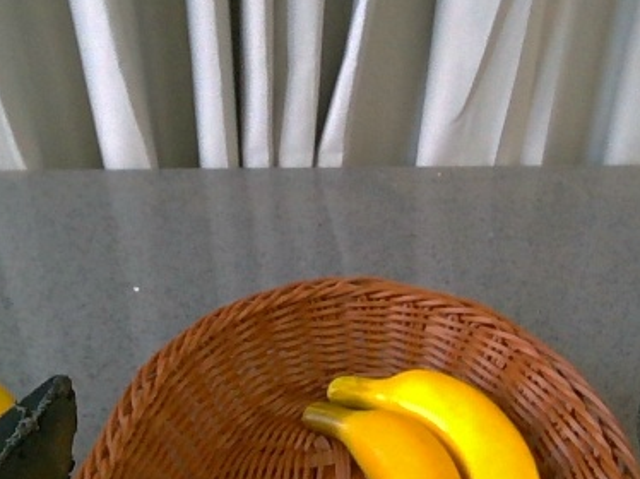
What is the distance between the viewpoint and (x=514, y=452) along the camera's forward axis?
31.4 centimetres

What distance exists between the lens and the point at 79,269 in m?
0.53

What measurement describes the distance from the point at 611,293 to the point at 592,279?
0.02 meters

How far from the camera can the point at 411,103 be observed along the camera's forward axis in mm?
666

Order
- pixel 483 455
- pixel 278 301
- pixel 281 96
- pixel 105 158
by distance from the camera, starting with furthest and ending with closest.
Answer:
pixel 105 158, pixel 281 96, pixel 278 301, pixel 483 455

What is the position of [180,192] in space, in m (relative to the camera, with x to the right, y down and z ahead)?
(-0.132, -0.044, 0.640)

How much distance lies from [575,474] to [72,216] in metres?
0.46

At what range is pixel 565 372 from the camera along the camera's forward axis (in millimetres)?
347

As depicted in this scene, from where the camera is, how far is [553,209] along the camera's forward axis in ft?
2.02

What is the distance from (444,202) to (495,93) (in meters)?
0.11

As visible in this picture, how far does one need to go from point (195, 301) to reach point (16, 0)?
0.35 m

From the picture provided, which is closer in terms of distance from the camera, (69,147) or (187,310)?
(187,310)

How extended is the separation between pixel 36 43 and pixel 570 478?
1.934ft

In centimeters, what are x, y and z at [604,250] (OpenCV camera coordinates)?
(23.2, 0.9, 55.9)

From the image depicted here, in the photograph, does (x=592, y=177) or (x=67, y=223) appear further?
(x=592, y=177)

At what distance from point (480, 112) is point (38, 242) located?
1.353 feet

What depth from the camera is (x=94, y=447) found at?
30.6 centimetres

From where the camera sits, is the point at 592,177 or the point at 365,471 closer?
the point at 365,471

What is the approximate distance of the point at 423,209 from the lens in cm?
61.5

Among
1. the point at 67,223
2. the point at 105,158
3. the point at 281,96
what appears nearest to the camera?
the point at 67,223

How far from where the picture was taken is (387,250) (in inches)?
21.97

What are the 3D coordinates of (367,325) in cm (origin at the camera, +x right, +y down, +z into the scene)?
(2.7, 5.1, 40.3)

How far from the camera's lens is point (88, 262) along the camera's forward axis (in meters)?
0.54
